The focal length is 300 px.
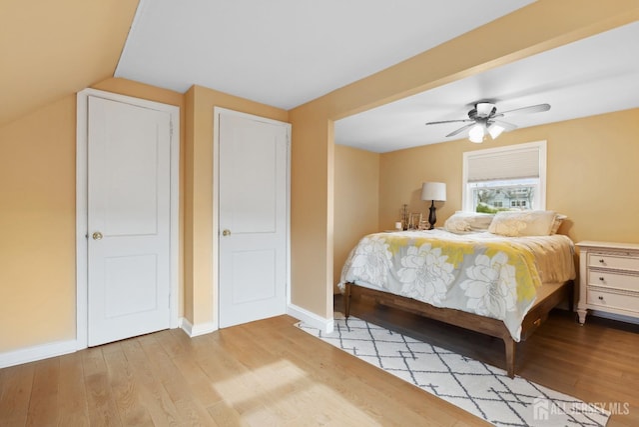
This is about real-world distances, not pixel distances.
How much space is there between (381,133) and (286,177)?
160 cm

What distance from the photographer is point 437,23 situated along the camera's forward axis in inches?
71.5

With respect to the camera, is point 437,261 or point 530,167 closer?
point 437,261

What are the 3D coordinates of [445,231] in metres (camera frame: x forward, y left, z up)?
(3.84, -1.62, -0.23)

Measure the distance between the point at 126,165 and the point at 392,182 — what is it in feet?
13.2

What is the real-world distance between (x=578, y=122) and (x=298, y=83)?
10.8ft

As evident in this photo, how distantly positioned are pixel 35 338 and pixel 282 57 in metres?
2.85

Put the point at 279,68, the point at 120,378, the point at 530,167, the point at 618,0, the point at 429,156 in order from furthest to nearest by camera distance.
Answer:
the point at 429,156, the point at 530,167, the point at 279,68, the point at 120,378, the point at 618,0

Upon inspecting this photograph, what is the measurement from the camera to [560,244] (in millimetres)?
3045

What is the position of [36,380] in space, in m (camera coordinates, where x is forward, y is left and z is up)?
(2.04, 1.92, -1.13)

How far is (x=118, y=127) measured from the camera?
260 centimetres

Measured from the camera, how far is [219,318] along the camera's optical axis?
2967 millimetres

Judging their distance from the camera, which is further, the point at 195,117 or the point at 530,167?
the point at 530,167

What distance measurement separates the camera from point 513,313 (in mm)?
2086

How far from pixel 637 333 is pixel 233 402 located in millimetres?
3774

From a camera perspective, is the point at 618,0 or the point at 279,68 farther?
the point at 279,68

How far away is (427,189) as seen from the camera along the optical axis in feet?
14.8

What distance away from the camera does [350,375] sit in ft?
7.07

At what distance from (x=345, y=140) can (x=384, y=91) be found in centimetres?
213

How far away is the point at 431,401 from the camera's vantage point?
1.87m

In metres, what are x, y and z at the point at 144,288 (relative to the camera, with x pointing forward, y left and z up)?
(2.75, 1.61, -0.69)

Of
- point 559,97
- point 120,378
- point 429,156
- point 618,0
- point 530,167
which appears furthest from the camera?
point 429,156

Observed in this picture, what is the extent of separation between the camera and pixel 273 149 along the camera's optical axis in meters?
3.31
